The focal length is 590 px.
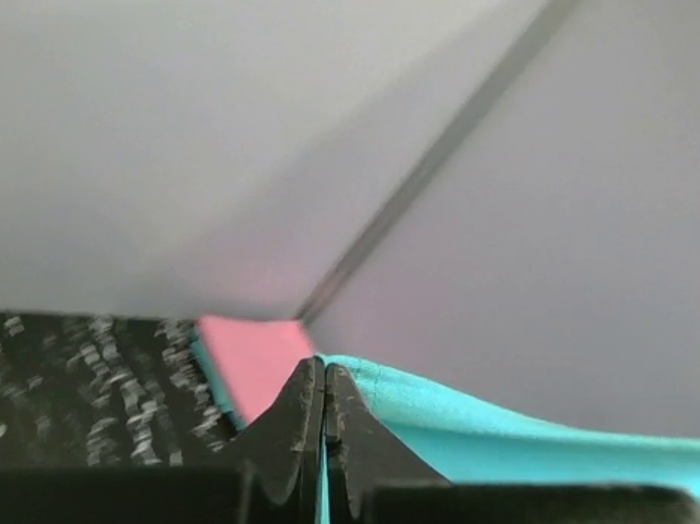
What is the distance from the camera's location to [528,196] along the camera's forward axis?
0.972 metres

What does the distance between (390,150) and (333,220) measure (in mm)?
161

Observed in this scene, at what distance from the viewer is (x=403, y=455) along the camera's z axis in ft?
0.281

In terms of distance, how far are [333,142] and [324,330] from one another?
1.399 ft

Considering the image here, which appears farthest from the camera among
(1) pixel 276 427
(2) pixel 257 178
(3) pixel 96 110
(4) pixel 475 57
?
(4) pixel 475 57

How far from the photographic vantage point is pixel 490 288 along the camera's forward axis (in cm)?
99.1

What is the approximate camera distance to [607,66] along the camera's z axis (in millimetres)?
918

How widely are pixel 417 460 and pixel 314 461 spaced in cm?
1.5

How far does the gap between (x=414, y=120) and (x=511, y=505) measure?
0.996 metres

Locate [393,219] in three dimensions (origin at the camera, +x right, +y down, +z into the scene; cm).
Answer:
(8.2, -8.0, 112.2)

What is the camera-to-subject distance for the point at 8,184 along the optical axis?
2.228 ft

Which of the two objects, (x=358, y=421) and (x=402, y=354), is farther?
(x=402, y=354)

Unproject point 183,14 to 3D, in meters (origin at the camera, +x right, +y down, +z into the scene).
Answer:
(-0.184, -0.273, 0.654)

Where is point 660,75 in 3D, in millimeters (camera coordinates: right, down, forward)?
(450, -270, 873)

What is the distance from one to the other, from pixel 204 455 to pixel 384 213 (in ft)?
1.800

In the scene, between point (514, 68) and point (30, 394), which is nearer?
point (30, 394)

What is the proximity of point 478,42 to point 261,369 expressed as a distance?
25.12 inches

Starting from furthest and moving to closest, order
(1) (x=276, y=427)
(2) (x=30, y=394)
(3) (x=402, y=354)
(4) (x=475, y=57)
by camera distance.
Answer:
(3) (x=402, y=354)
(4) (x=475, y=57)
(2) (x=30, y=394)
(1) (x=276, y=427)

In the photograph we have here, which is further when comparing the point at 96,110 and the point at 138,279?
the point at 138,279

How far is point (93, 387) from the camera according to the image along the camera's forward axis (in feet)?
2.613

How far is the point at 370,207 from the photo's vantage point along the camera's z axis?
1.097m

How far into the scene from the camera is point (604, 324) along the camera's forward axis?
2.875ft

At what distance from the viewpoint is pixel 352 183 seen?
40.22 inches
